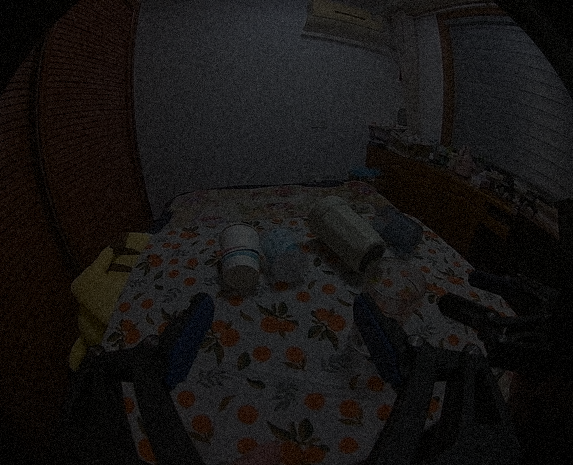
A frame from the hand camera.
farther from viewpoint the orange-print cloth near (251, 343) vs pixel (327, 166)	Pixel (327, 166)
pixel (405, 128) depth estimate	1.84 m
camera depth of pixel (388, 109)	2.04 m
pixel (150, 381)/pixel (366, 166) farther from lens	Pixel (366, 166)
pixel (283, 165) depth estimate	2.20 m
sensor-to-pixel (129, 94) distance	0.77 m
